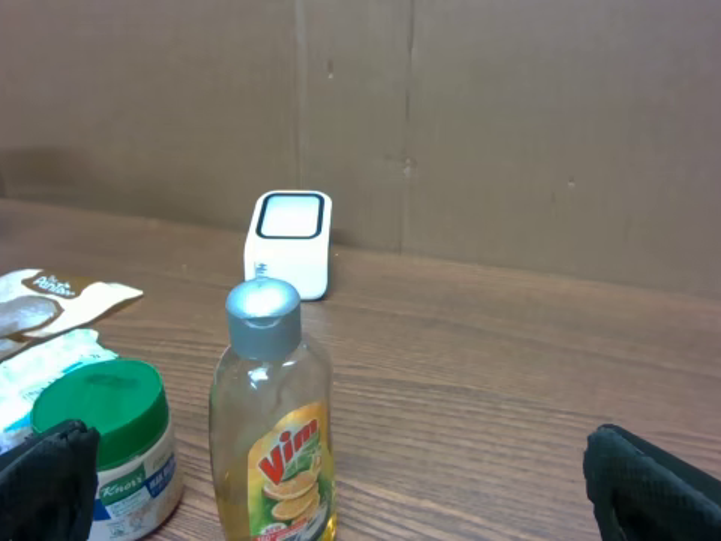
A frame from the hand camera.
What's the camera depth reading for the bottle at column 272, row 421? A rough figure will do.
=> 8 inches.
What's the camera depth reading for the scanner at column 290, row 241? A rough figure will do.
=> 20 inches.
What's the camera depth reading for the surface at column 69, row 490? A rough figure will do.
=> 3 inches.
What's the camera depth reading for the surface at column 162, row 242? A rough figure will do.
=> 27 inches.
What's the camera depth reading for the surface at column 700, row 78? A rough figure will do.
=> 19 inches.
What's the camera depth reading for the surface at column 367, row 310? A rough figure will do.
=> 20 inches.
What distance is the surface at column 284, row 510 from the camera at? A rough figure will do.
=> 9 inches.
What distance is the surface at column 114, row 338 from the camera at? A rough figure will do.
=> 18 inches.
